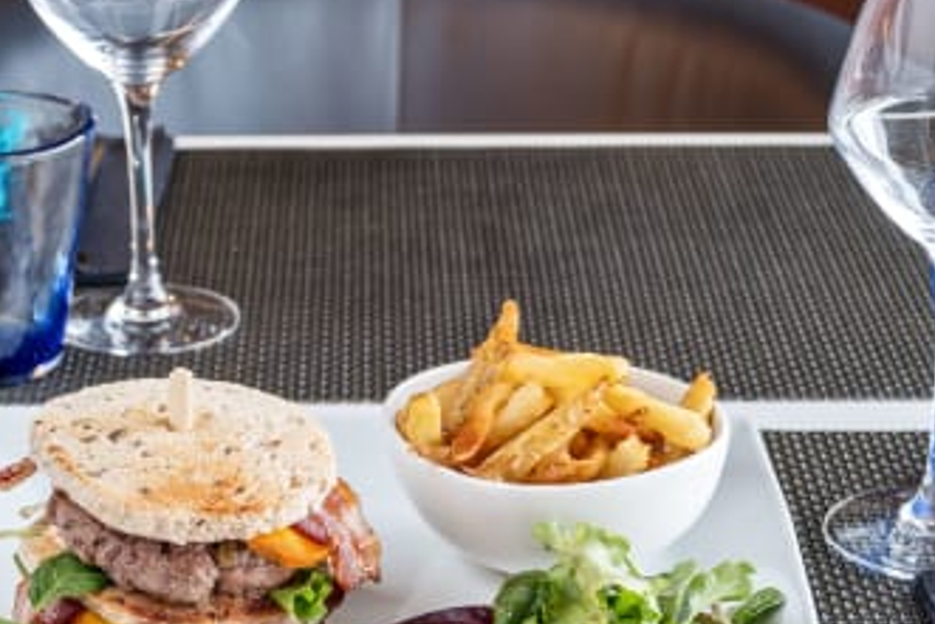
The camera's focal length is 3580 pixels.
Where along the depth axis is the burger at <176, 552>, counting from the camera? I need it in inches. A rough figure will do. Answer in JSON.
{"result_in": 45}
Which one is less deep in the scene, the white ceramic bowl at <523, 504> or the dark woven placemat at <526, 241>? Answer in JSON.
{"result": "white ceramic bowl"}
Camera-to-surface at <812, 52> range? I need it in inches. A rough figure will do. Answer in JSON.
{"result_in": 77}
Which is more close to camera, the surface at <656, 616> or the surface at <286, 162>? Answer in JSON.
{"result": "surface at <656, 616>"}
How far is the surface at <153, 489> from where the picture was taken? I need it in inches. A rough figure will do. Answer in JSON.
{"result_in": 45}
